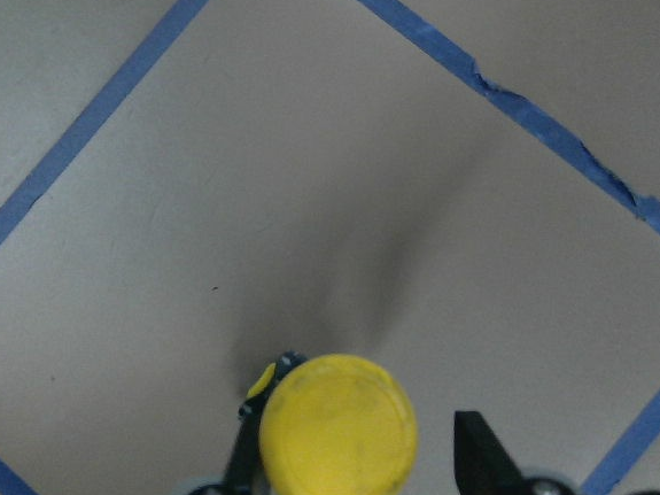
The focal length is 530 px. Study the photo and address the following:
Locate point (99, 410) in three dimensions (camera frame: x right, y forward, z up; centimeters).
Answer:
(-9.0, 20.7, -6.4)

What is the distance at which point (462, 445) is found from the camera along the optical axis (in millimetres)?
146

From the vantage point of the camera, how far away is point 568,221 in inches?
8.07

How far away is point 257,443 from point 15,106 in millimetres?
175

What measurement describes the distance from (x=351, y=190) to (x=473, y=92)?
6.1 centimetres

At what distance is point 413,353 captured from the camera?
20.4cm

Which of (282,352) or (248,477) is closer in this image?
(248,477)

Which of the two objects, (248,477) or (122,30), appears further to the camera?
(122,30)

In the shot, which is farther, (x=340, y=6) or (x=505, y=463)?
(x=340, y=6)

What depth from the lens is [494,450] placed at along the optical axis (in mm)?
130

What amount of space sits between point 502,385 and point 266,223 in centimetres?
10.9

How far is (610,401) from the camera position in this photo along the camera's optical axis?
0.655 ft

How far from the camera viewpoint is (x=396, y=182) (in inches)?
8.21

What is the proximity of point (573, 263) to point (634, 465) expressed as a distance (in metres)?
0.077

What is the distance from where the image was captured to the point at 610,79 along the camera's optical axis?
0.208 metres

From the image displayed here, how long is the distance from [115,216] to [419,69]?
0.134m

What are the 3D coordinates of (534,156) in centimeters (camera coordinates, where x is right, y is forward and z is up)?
(7.9, 20.7, 3.5)

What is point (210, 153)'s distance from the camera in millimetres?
212

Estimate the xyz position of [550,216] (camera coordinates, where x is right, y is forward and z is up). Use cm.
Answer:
(8.4, 20.5, 1.2)

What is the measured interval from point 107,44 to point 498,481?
0.211 metres

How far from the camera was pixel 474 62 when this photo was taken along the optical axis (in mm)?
211
